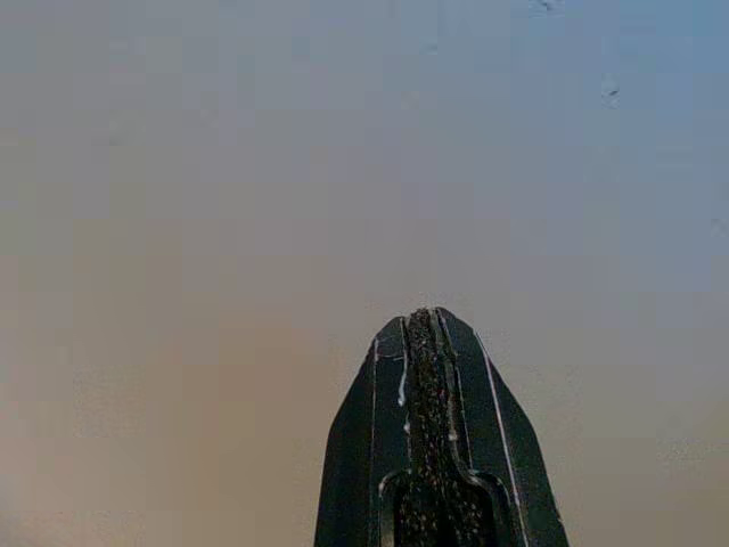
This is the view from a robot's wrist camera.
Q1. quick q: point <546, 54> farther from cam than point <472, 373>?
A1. yes

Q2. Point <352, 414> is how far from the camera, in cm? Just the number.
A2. 7.6

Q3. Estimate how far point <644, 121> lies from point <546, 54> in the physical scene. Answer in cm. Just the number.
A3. 5.6

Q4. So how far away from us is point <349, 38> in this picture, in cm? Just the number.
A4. 18.7

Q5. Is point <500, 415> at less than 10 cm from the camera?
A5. yes

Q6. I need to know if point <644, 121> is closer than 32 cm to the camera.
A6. yes

